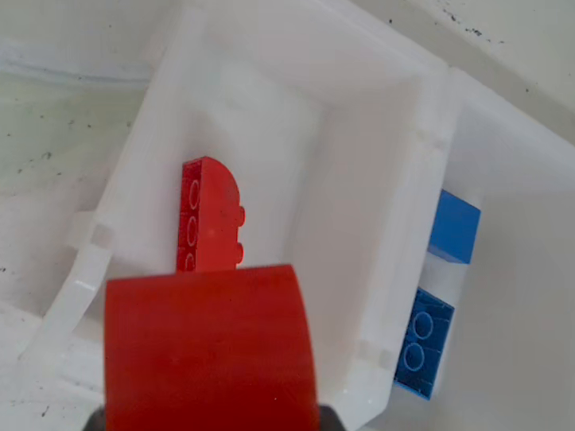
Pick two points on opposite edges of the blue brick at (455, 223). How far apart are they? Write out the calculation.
True size ~ 3.3 cm
Edge pixels: (447, 260), (461, 201)
Size in the image = sqrt((461 - 447)**2 + (260 - 201)**2) = 61 px
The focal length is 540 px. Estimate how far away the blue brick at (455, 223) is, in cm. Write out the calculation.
Distance from the camera = focal length * true size / size in the image = 540 * 3.3 / 61 = 29.2 cm
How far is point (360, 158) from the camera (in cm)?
26.0
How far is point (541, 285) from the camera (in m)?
0.28
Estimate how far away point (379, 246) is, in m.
0.22
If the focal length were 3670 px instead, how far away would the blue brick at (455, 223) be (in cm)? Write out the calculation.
Distance from the camera = focal length * true size / size in the image = 3670 * 3.3 / 61 = 198.5 cm
